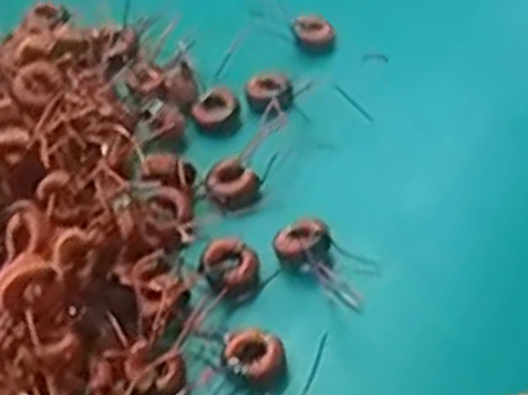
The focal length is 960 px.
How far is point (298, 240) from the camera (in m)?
0.46
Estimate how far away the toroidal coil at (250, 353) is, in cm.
42.3
